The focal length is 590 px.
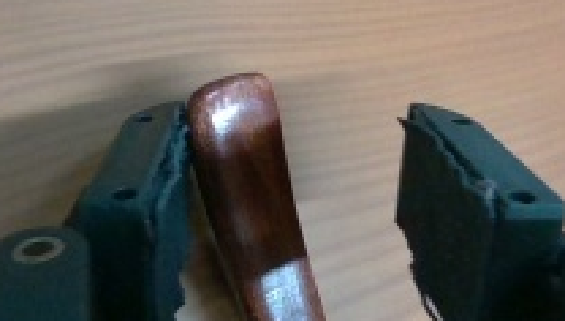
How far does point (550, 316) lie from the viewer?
77 millimetres

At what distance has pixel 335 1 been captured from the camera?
0.134m

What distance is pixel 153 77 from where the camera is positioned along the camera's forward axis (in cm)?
10.7

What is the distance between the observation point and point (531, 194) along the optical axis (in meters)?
0.077

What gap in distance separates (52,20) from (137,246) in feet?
0.165

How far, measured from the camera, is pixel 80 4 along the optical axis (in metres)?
0.100

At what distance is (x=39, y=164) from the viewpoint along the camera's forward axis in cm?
9.4

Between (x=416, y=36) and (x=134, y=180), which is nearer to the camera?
(x=134, y=180)

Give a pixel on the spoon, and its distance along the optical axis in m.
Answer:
(264,243), 0.091 m

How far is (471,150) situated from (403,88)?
0.197ft

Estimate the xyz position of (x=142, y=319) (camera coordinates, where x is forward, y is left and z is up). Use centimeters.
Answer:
(7.1, 1.7, -1.9)

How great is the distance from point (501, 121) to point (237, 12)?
0.276 feet

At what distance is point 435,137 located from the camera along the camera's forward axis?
9.2 cm

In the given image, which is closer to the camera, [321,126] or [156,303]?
[156,303]

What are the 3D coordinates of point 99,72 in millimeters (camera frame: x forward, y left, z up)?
(101, 32, 16)

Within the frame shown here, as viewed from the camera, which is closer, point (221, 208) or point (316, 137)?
point (221, 208)

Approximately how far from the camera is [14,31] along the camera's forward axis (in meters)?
0.094

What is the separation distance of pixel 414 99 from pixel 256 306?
2.94 inches
